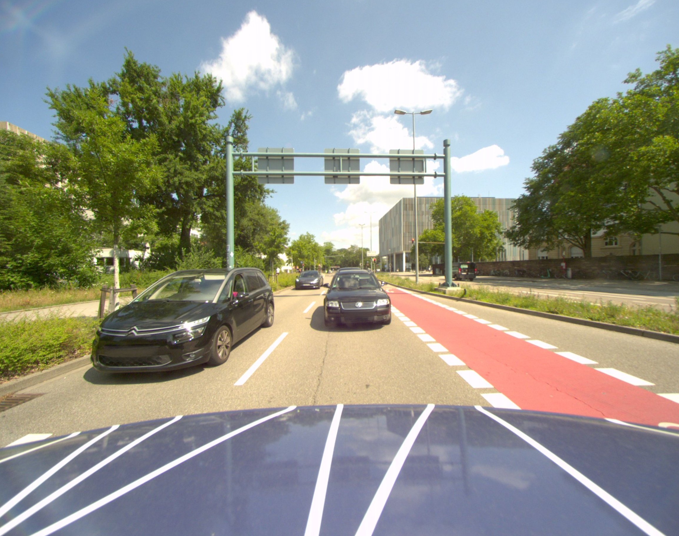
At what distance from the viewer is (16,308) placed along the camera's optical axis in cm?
946

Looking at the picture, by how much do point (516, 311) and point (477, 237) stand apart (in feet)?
178

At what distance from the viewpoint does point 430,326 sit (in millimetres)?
7147

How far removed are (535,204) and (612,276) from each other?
31.5 ft

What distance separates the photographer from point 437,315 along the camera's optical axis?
8.59 m

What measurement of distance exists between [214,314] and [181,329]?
610mm

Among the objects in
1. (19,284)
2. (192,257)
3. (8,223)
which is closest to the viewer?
(19,284)

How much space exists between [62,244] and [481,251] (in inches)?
2328

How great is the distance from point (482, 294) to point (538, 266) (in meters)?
29.3

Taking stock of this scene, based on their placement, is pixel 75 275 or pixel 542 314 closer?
pixel 542 314

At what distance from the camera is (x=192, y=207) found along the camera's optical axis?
854 inches

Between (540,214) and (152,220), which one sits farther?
(540,214)

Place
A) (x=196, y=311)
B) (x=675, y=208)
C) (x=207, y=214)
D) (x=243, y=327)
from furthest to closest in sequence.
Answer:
(x=675, y=208) > (x=207, y=214) > (x=243, y=327) > (x=196, y=311)

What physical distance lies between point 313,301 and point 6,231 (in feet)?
47.0

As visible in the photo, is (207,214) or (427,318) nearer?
(427,318)

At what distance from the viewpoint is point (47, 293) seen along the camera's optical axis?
36.7ft

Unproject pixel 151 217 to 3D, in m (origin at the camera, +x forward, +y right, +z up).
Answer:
(6.93, -4.82, 1.30)

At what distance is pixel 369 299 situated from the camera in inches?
246

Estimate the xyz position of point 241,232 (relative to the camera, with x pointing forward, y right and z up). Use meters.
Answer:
(32.16, -11.76, 4.26)

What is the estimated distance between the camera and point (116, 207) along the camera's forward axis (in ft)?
19.6

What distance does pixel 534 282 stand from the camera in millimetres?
28001

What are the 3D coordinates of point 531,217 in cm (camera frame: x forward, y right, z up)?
(2756, 1966, 514)

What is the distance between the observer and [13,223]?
11.8 m
